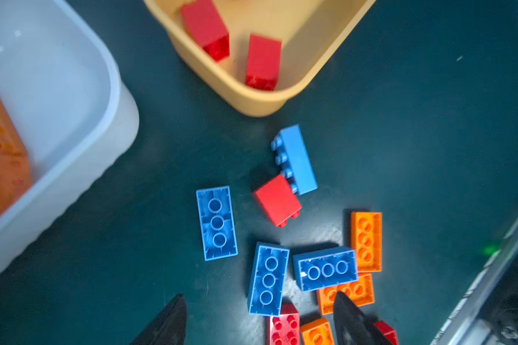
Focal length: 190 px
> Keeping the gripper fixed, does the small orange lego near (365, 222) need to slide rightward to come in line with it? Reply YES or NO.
NO.
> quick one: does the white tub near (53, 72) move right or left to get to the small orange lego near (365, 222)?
Right.
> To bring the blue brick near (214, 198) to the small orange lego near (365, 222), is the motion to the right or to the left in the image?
Right.
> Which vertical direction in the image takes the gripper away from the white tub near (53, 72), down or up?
Down.
